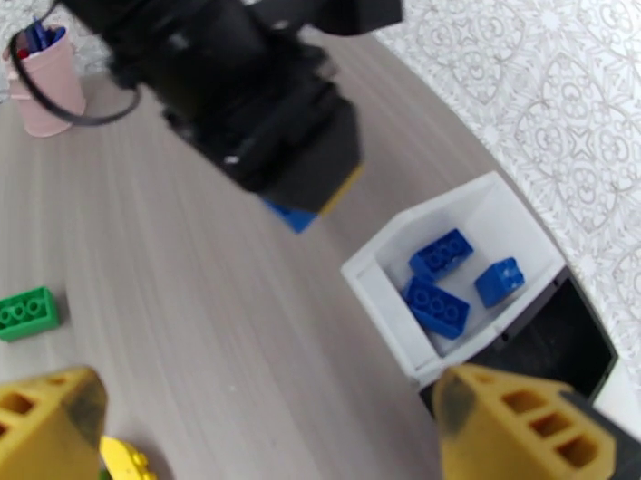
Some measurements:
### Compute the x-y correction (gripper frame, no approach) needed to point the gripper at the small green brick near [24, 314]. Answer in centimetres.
21.1 centimetres to the left, 11.1 centimetres down

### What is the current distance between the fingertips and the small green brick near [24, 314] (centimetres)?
27.0 centimetres

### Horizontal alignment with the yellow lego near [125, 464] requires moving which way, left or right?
Left

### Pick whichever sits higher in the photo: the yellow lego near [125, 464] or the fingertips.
The fingertips

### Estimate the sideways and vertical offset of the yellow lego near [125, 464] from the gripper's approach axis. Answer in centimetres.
10.2 centimetres to the left, 15.6 centimetres down

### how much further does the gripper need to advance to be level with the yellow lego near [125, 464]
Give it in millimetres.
34 millimetres

